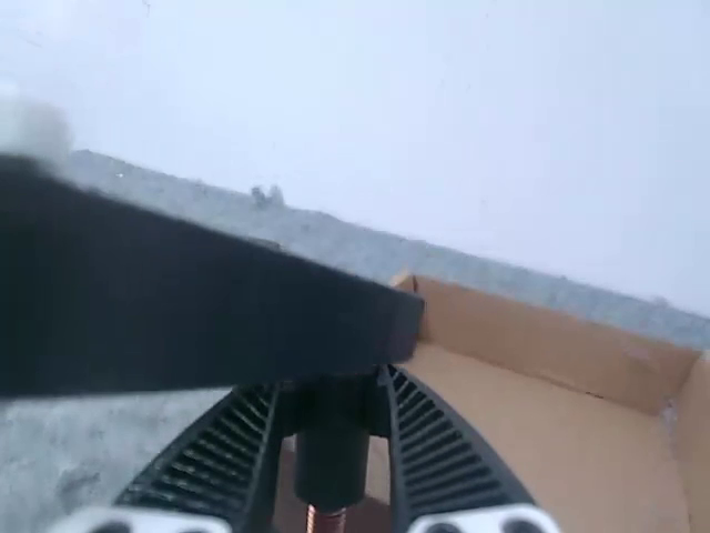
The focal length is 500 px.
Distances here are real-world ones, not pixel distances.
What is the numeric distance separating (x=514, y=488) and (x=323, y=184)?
41.8 centimetres

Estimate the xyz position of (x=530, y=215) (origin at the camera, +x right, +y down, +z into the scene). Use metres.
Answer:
(0.132, -0.041, 0.400)

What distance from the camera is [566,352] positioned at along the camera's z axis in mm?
263

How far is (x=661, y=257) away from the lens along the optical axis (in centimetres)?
36.8

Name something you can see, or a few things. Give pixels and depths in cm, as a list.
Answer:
- black sleeve (330, 443): 11.7 cm

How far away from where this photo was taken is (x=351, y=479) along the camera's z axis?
0.12 metres

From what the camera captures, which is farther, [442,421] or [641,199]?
[641,199]

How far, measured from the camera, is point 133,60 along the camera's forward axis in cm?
53.3

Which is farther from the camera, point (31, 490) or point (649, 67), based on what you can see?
point (649, 67)

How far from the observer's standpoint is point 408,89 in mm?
412

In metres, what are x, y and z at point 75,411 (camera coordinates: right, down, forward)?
(-0.123, 0.061, 0.212)

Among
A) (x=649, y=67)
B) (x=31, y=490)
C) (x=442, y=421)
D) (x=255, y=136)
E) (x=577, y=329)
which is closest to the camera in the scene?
(x=442, y=421)

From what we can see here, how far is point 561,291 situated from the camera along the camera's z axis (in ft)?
1.25

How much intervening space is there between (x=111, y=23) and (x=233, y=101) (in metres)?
0.17

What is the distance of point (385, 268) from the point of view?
15.21 inches

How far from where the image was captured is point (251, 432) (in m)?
0.09

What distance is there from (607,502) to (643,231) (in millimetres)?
237

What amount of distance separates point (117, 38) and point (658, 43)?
1.674 ft
